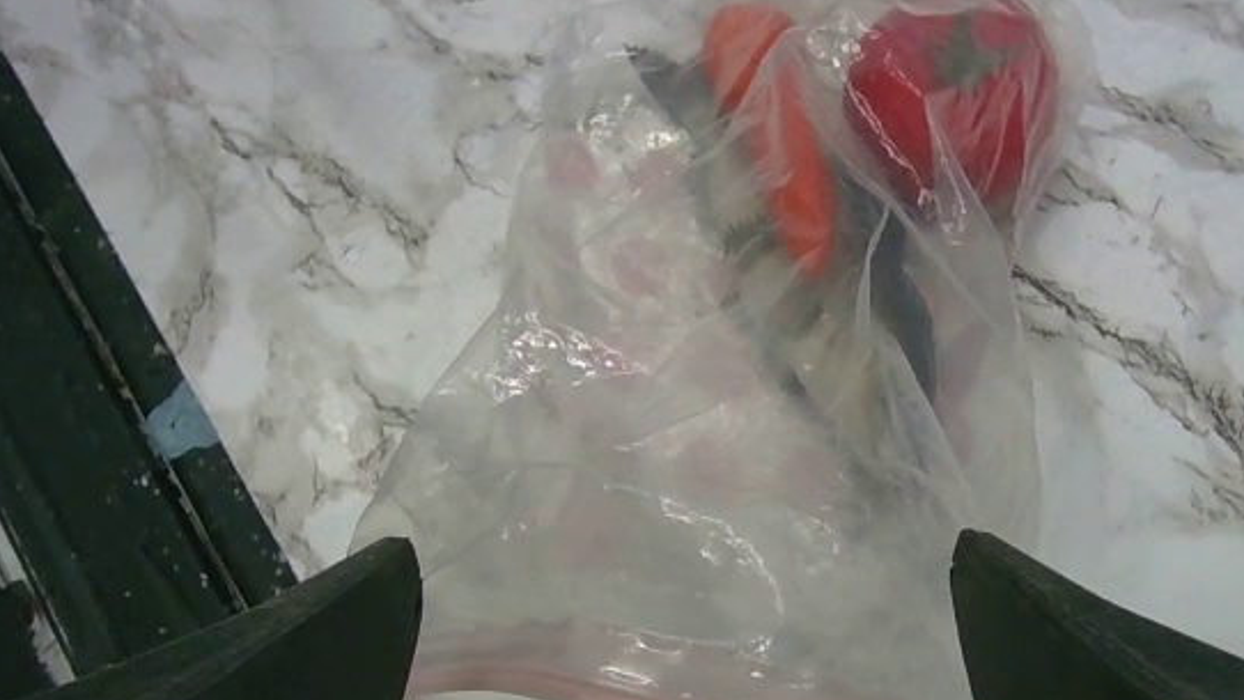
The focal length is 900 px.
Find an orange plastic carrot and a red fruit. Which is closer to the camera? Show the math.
Orange plastic carrot: at (742, 33), depth ~ 35.2 cm
Red fruit: at (967, 67), depth ~ 30.8 cm
Comparison: 30.8 < 35.2
Closer: red fruit
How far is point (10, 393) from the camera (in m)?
0.383
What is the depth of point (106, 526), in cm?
36.5
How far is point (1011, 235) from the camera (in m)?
0.336
